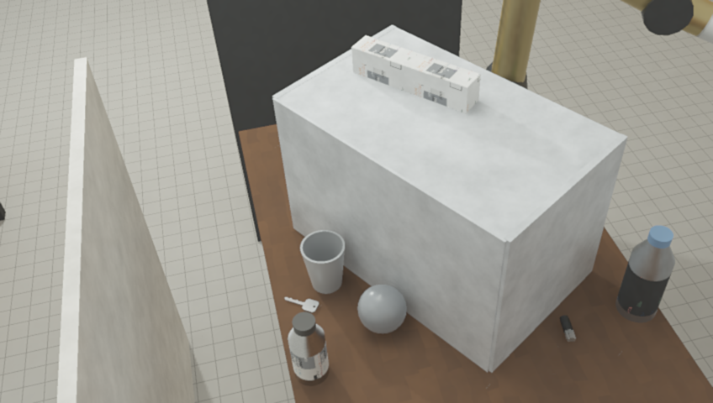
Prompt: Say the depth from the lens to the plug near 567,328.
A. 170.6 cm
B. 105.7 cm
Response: B.

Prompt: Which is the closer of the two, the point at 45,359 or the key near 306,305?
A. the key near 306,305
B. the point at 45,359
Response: A.

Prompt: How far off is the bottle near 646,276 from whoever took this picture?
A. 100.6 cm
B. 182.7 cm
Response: A.

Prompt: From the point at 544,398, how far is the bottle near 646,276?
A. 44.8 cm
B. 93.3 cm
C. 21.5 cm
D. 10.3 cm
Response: C.

